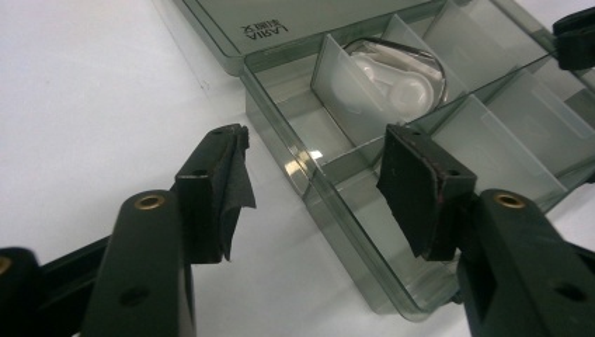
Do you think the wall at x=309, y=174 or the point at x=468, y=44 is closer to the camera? The wall at x=309, y=174, it seems.
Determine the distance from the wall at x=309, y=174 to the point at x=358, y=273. Roughly 50 millimetres in a straight line.
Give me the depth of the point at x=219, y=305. Approximately 131 millimetres.
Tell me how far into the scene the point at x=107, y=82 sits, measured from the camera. About 171 millimetres from the camera.
